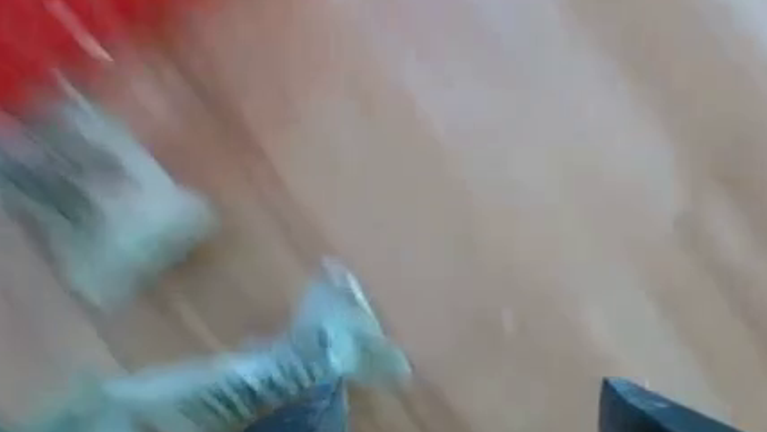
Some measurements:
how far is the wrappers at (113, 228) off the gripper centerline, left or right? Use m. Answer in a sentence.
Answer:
The lateral offset of the wrappers at (113, 228) from the gripper fingertips is 0.082 m to the left.
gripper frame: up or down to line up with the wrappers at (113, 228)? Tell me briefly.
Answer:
It's up in the gripper's frame.
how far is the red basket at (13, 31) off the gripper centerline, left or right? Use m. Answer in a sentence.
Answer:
The lateral offset of the red basket at (13, 31) from the gripper fingertips is 0.108 m to the left.
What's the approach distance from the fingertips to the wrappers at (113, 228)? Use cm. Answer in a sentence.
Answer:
Along the gripper's pointing direction, the wrappers at (113, 228) lies ahead of the fingertips by 3.4 cm.
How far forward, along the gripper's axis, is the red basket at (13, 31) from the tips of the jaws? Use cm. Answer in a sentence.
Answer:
Along the gripper's pointing direction, the red basket at (13, 31) lies ahead of the fingertips by 5.3 cm.
